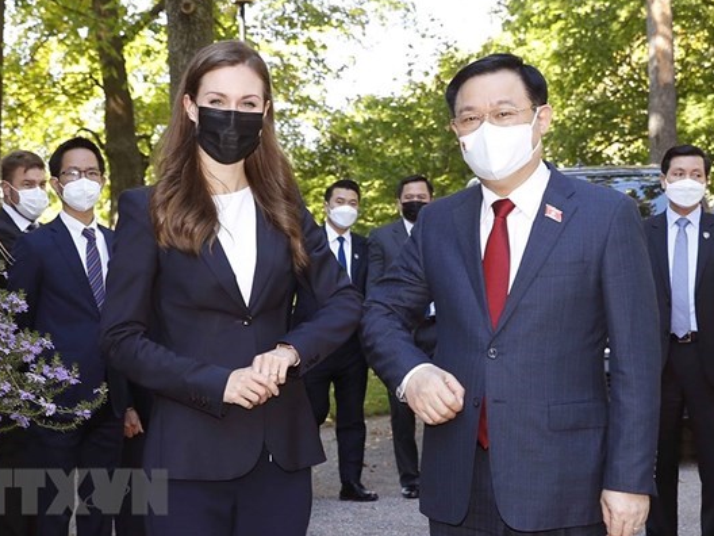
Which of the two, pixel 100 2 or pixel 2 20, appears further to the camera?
pixel 100 2

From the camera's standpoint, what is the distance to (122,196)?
417 cm

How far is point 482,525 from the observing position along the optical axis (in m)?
3.95

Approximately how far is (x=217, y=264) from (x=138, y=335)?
12.4 inches

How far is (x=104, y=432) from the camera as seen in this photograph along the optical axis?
6.75m

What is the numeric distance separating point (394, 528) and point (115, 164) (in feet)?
52.1

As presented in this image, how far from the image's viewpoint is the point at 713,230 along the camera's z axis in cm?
809

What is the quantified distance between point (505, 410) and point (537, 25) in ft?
104

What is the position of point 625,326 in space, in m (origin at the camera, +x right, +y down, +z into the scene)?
(0.76, 0.17, 3.85)

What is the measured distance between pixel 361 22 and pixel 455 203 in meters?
26.2

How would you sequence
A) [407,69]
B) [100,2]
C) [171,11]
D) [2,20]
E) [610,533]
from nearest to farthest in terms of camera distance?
[610,533] < [171,11] < [2,20] < [100,2] < [407,69]

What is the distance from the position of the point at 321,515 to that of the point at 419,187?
2935 millimetres

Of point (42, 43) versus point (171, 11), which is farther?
point (42, 43)

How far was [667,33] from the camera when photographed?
20.4 m

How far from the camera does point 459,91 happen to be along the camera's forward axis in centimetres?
422

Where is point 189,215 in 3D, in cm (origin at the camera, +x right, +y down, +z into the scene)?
(-51, -16, 412)

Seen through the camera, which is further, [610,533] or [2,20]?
[2,20]

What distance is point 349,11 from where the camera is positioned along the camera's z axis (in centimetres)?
2875

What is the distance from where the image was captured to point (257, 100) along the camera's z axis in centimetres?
427

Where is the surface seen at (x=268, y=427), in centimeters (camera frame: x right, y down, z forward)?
(-27, 48, 408)

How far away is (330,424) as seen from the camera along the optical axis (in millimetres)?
15692

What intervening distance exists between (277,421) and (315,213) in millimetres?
34113

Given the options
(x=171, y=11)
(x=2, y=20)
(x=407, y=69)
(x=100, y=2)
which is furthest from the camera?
(x=407, y=69)
